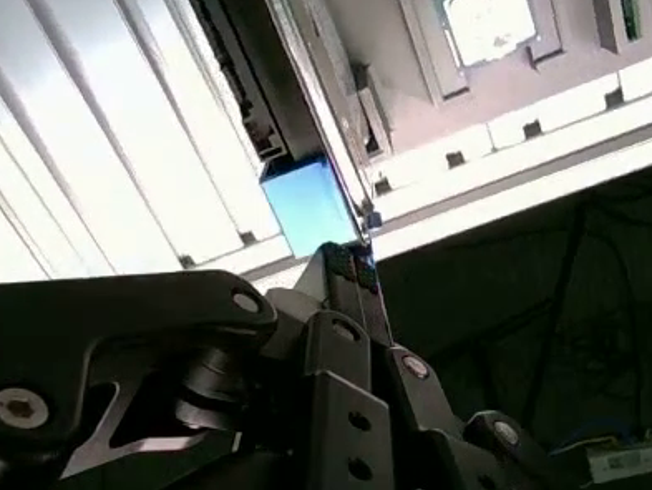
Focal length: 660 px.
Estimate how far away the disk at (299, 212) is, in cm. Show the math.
Actual span ≈ 2.0 cm
Edge pixels: (277, 222), (341, 194)
Apparent span = √((341 − 277)² + (222 − 194)²) = 70 px
Distance from the camera = focal length × actual span / apparent span = 660 × 2.0 / 70 = 18.9 cm
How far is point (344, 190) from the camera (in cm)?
18.9
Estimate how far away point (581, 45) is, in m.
0.294
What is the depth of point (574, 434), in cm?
148.9
